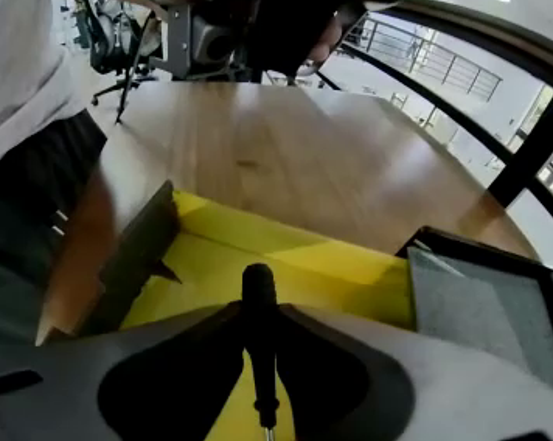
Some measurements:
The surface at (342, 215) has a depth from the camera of 24.4 cm.
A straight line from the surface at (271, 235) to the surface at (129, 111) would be 31.7 cm long.
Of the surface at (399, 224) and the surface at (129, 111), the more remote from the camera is the surface at (129, 111).
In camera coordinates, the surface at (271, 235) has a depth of 17.1 cm.
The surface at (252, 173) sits 26.0 cm from the camera.
